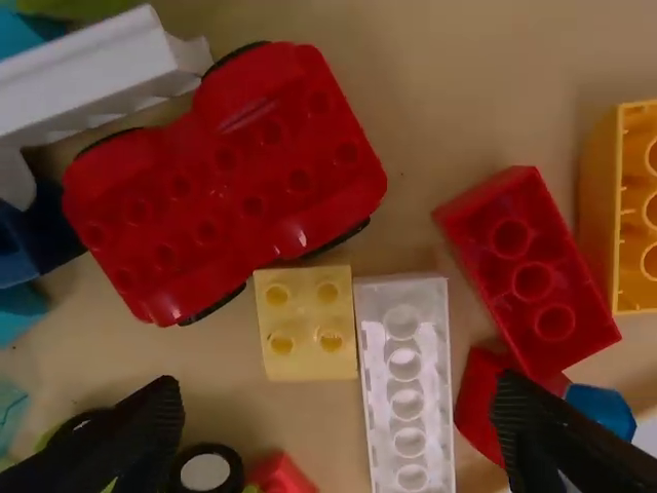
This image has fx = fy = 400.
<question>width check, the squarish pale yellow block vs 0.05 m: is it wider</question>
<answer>No.</answer>
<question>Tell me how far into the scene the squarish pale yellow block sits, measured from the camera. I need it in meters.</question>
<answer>0.133 m.</answer>
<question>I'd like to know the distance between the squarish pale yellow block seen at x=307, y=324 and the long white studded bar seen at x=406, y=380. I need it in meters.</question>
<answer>0.041 m.</answer>
